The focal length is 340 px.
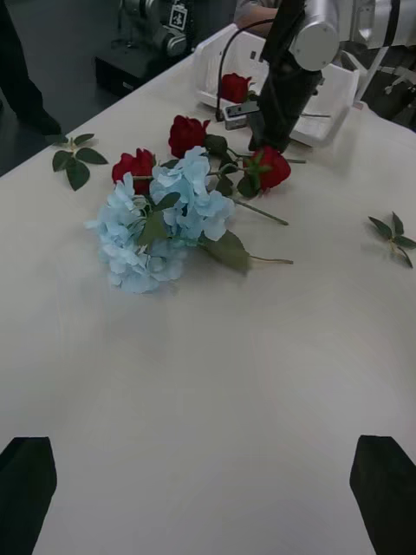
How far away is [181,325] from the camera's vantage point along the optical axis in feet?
1.470

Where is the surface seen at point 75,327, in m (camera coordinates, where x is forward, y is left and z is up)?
(0.417, 0.160, -0.061)

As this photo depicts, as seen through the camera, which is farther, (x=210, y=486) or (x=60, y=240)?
(x=60, y=240)

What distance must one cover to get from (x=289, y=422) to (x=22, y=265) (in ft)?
1.302

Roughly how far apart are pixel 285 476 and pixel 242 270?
282mm

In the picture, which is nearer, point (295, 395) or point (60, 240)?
point (295, 395)

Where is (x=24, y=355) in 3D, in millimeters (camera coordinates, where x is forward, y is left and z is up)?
(384, 206, -89)

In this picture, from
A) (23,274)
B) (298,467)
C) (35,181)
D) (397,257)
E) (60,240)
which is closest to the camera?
(298,467)

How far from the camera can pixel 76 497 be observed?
0.315m

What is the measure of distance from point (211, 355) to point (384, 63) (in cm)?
437.2

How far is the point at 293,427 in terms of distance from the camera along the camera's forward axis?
396 mm

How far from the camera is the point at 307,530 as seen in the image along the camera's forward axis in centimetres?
33.5

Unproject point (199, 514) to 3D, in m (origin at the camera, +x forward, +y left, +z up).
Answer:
(0.325, 0.006, -0.229)

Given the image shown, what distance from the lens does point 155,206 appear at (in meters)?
0.434

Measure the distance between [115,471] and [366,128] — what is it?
3.340 feet

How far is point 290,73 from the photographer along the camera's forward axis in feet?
1.801

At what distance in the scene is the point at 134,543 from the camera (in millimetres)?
303

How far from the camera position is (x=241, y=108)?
61.5cm

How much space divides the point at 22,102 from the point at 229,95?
141.9 cm

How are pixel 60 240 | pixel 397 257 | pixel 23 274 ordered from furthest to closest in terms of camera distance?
1. pixel 397 257
2. pixel 60 240
3. pixel 23 274

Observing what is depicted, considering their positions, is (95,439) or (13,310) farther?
(13,310)

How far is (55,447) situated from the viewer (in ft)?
1.100

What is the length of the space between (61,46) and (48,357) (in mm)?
3009
